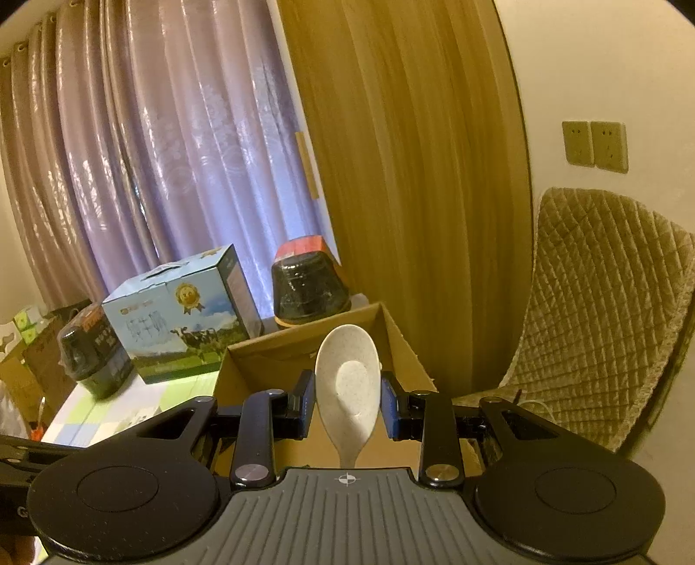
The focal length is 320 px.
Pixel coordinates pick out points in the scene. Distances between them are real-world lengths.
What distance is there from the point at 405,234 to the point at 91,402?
32.27 inches

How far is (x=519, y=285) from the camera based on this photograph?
0.79 metres

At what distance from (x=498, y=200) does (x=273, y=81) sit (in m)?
1.08

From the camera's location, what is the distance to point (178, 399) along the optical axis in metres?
0.53

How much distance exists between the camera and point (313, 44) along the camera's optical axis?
0.49 meters

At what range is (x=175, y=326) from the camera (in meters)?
0.53

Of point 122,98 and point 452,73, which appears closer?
point 452,73

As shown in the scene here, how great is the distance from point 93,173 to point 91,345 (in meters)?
1.21

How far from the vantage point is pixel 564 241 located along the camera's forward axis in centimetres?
54.4

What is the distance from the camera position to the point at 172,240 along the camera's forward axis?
1.39m

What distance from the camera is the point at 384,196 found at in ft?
2.13

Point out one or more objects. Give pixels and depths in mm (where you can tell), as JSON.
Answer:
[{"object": "white spoon", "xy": [347, 383], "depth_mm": 144}, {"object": "quilted chair", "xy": [599, 327], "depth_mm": 471}, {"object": "box", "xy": [400, 347]}]

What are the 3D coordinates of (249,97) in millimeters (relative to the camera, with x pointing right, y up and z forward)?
(-418, 880, 1164)

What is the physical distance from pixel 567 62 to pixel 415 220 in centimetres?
49.2

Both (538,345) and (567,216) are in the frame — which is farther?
(538,345)

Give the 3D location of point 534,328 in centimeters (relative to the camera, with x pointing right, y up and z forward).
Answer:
(45.4, -6.5, 69.3)

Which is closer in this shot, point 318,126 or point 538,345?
point 318,126

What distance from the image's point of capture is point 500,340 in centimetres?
86.5
